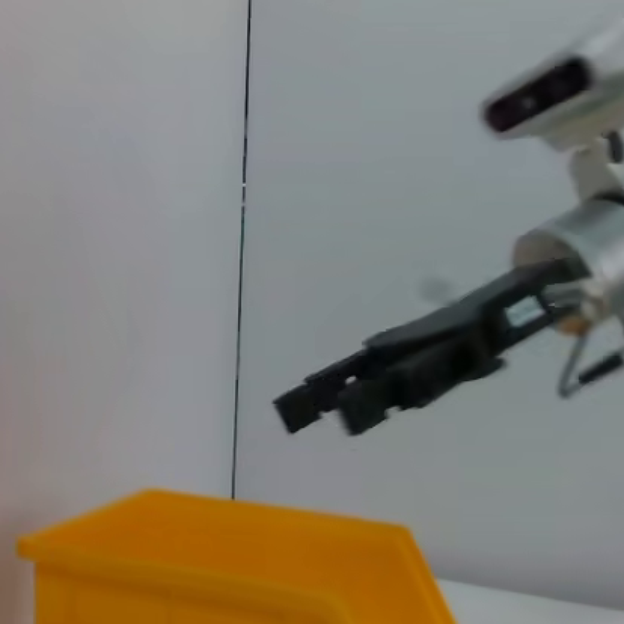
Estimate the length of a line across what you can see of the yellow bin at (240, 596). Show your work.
Actual span ≈ 22.9 cm
Edge pixels: (36, 592), (439, 592)
Span in pixels = 439 − 36 = 403 px
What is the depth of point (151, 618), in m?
0.47
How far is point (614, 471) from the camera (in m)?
0.81
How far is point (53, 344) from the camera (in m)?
0.64
